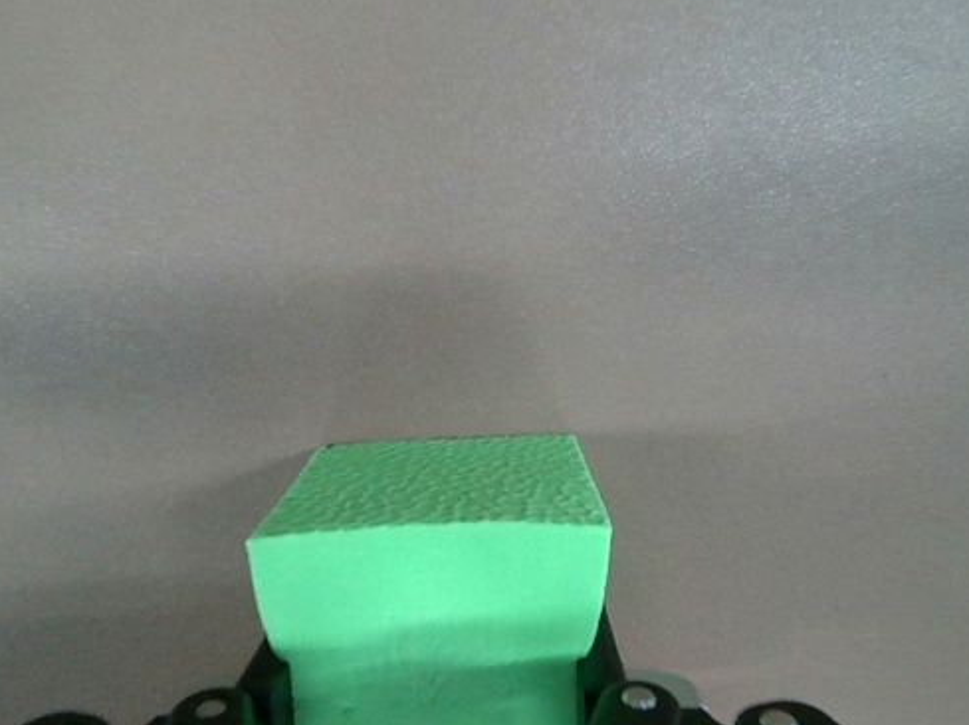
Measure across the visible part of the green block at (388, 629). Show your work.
Actual span ≈ 5.4 cm
Opposite edges: (266, 629), (595, 629)
Span in pixels = 595 - 266 = 329 px
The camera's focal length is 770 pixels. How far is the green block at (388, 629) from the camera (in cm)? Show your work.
Depth = focal length * actual span / span in pixels = 770 * 5.4 / 329 = 12.6 cm
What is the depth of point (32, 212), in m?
0.174
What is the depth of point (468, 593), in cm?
12.4
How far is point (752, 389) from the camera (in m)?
0.181
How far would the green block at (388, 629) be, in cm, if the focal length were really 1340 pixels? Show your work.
Depth = focal length * actual span / span in pixels = 1340 * 5.4 / 329 = 22.0 cm
